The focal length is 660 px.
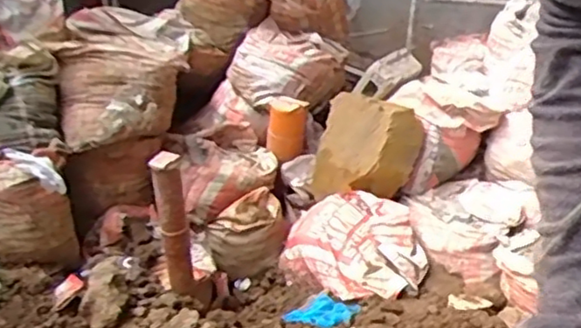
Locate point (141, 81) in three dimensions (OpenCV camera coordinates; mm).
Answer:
(-403, -221, 1779)

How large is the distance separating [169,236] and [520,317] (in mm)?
848

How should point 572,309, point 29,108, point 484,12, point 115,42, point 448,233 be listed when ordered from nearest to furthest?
point 572,309 → point 29,108 → point 448,233 → point 115,42 → point 484,12

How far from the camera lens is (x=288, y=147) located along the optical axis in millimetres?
2073

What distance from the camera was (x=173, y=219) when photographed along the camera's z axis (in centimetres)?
139.4

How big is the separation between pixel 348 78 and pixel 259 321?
111.9 centimetres

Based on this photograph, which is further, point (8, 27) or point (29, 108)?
point (8, 27)

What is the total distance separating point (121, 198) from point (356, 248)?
0.631 metres

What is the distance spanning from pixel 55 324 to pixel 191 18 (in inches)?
51.52

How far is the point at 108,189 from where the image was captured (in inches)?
65.94

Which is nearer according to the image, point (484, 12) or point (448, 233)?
point (448, 233)

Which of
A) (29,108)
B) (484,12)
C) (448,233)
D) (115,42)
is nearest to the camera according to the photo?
(29,108)

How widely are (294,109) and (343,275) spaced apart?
0.609m

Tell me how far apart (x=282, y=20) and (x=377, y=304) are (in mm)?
1154

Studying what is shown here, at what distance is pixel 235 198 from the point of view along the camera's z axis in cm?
179.8

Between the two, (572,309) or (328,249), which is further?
(328,249)

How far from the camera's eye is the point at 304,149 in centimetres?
212.8

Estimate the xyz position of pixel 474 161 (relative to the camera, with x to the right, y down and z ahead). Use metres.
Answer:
(0.566, -0.008, 2.047)

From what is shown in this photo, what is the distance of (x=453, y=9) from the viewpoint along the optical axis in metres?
2.747

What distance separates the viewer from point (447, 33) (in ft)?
9.024

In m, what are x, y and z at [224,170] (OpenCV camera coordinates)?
(-0.184, 0.017, 1.854)

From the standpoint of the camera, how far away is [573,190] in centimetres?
33.7

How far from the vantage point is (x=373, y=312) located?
61.74 inches
